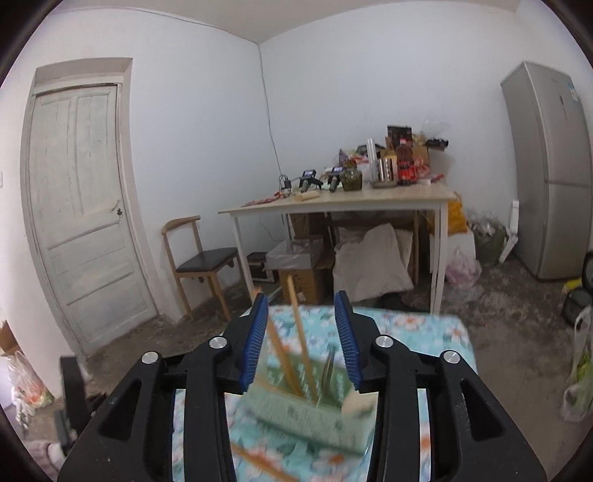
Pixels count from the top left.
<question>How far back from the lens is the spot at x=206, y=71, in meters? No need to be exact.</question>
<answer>1.53 m</answer>
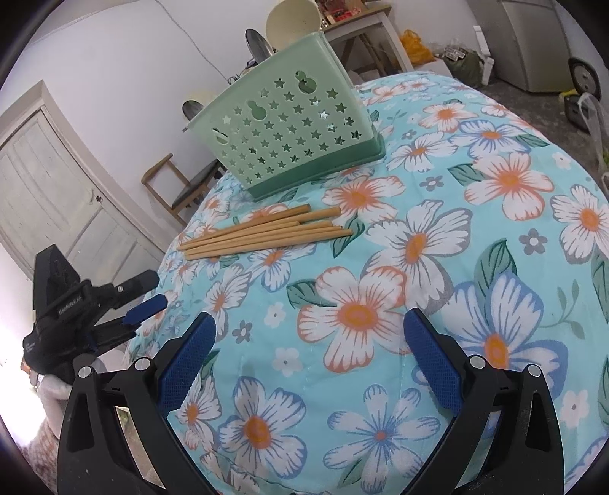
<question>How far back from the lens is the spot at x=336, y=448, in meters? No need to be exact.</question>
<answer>0.07 m</answer>
